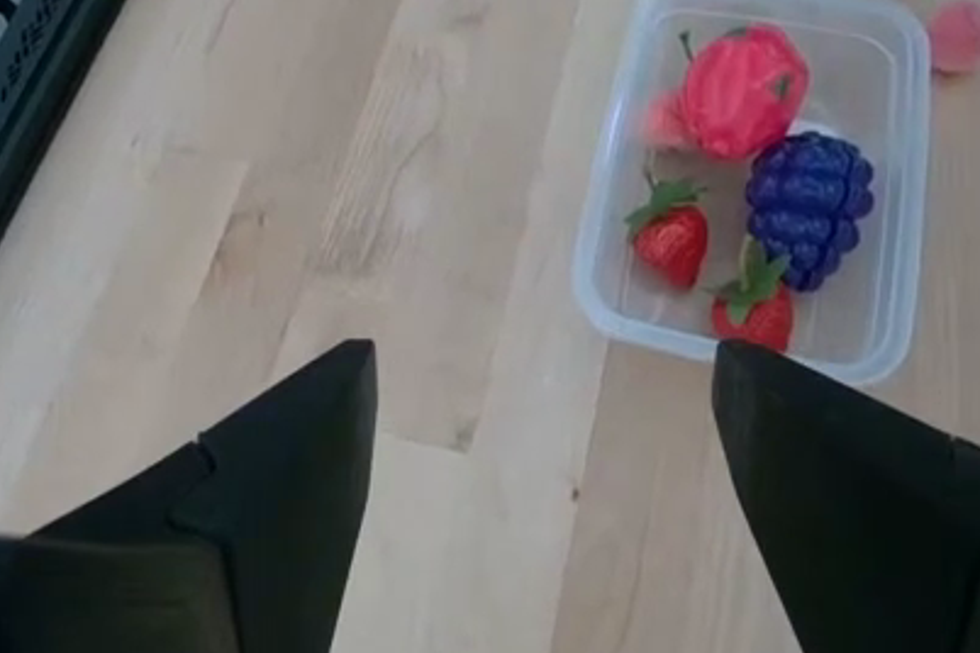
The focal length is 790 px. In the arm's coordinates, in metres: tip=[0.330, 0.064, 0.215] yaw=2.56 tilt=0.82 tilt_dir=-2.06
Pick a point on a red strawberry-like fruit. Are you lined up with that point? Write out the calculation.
Red strawberry-like fruit: pixel (671, 235)
Where the gripper would land if it went straight down: (559, 552)
Offset right in the picture ≈ 0.051 m
Offset up in the picture ≈ 0.119 m
Picture right, in the arm's axes = (cos(yaw), sin(yaw)) = (cos(2.56), sin(2.56)) = (-0.836, 0.549)
Picture up, in the arm's axes = (-sin(yaw), cos(yaw)) = (-0.549, -0.836)
Move = offset right × picture right + offset up × picture up = 0.051 × (-0.836, 0.549) + 0.119 × (-0.549, -0.836) = (-0.108, -0.071) m
Goal = tip + move = (0.330, 0.064) + (-0.108, -0.071) = (0.222, -0.007) m
Length of the move = √((-0.108)² + (-0.071)²) = 0.129 m
Lined up (within 0.02 m)? 0.129 ≥ 0.02, so no
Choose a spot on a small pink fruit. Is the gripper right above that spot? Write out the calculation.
Small pink fruit: pixel (964, 20)
Where the gripper would land if it went straight down: (559, 552)
Offset right in the picture ≈ 0.195 m
Offset up in the picture ≈ 0.223 m
Picture right, in the arm's axes = (cos(yaw), sin(yaw)) = (cos(2.56), sin(2.56)) = (-0.836, 0.549)
Picture up, in the arm's axes = (-sin(yaw), cos(yaw)) = (-0.549, -0.836)
Move = offset right × picture right + offset up × picture up = 0.195 × (-0.836, 0.549) + 0.223 × (-0.549, -0.836) = (-0.285, -0.079) m
Goal = tip + move = (0.330, 0.064) + (-0.285, -0.079) = (0.045, -0.015) m
Length of the move = √((-0.285)² + (-0.079)²) = 0.296 m
Lined up (within 0.02 m)? 0.296 ≥ 0.02, so no
